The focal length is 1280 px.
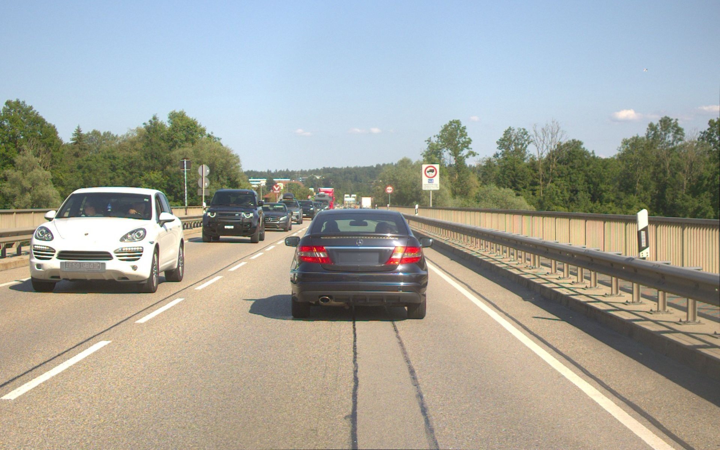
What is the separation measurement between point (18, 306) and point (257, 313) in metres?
3.27

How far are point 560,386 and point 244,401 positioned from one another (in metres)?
2.59

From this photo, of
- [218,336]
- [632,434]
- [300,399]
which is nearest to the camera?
[632,434]

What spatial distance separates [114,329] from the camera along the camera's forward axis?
1432 centimetres

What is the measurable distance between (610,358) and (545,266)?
1270 centimetres

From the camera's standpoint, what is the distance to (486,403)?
9.39 meters

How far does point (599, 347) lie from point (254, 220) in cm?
3289

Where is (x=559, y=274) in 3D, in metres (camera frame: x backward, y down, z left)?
(-22.01, 0.91, -3.46)

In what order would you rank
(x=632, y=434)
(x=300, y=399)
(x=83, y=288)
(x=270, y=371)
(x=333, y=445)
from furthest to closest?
1. (x=83, y=288)
2. (x=270, y=371)
3. (x=300, y=399)
4. (x=632, y=434)
5. (x=333, y=445)

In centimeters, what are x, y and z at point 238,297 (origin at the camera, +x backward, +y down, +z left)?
(-1912, 114, 178)

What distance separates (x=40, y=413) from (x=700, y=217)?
11.4m

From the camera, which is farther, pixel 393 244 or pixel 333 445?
pixel 393 244

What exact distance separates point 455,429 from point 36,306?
1001 cm

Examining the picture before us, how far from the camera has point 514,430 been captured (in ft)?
27.1

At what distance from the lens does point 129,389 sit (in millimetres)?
9968

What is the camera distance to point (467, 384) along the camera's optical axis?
10.4 meters

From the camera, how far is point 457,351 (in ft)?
41.0

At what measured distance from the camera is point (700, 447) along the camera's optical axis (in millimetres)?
7752

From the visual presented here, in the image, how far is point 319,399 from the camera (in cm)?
946

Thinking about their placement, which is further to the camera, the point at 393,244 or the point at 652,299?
the point at 652,299

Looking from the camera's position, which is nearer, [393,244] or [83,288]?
[393,244]

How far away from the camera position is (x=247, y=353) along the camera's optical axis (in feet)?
40.1

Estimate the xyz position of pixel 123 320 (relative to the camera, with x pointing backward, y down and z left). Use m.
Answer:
(-15.38, 1.18, 2.80)
